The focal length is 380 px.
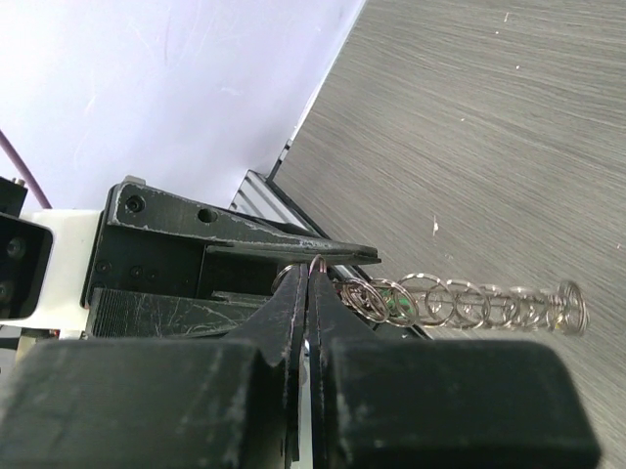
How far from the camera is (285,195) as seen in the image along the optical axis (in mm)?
645

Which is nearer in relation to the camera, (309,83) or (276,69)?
(276,69)

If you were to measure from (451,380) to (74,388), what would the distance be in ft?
0.105

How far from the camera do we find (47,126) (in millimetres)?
529

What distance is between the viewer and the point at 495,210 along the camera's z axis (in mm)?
388

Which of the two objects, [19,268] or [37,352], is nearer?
[37,352]

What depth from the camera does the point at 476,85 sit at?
429mm

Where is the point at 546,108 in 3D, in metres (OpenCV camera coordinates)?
(0.227, -0.123, 0.371)

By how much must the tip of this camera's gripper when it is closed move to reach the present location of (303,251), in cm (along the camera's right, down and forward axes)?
(-0.2, -1.0, 2.5)

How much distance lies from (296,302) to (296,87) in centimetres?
65.1

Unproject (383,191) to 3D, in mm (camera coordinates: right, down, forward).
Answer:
(89, -56, 494)

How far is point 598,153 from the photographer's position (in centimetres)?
33.3

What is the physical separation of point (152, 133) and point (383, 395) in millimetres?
655

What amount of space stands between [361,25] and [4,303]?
592 millimetres

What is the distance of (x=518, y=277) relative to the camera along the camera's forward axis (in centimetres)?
36.0

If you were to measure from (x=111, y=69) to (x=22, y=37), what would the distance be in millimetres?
99

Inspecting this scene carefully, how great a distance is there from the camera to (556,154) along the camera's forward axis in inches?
14.06

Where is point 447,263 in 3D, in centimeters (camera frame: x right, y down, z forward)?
(14.4, 3.2, 41.4)

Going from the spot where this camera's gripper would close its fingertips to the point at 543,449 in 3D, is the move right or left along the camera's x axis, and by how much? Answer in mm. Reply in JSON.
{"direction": "right", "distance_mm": 20}

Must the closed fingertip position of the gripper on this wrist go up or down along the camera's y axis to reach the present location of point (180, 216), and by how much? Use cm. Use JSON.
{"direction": "up", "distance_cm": 2.6}

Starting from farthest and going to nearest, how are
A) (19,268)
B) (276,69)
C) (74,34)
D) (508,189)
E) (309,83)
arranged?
(309,83) → (276,69) → (74,34) → (508,189) → (19,268)

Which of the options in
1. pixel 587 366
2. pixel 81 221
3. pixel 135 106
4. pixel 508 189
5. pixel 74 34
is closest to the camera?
pixel 587 366

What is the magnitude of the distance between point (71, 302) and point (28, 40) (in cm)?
46.7

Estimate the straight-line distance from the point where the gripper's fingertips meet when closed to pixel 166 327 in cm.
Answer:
7.1

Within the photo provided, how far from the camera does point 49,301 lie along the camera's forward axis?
0.176 m

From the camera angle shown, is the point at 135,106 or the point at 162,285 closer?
the point at 162,285

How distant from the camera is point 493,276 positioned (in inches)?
14.85
